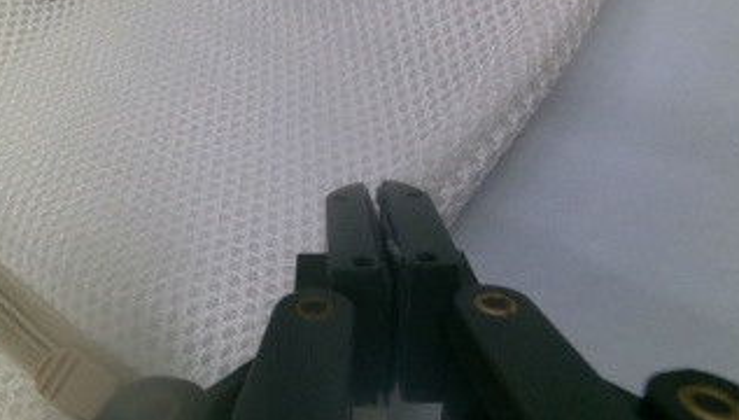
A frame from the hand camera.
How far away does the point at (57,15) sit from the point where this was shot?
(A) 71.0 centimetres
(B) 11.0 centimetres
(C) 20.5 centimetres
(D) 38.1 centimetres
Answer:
C
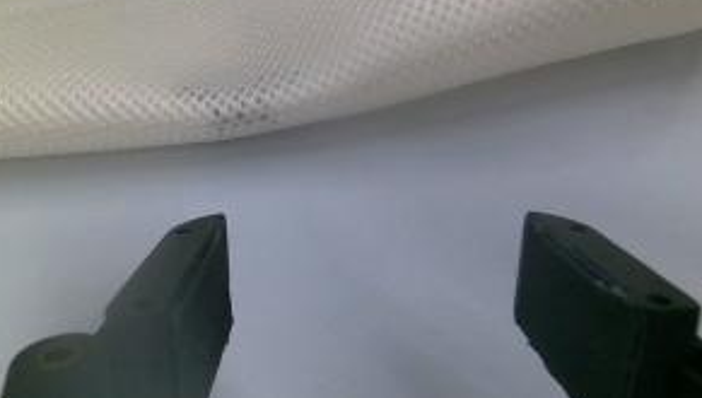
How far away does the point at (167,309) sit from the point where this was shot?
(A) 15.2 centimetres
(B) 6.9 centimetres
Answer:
B
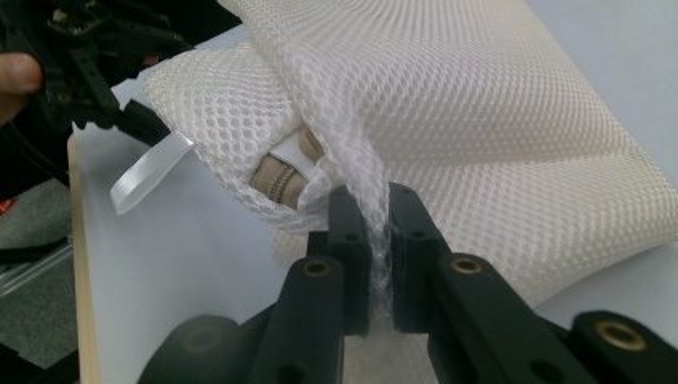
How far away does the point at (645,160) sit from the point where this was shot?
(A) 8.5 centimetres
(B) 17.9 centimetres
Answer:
B
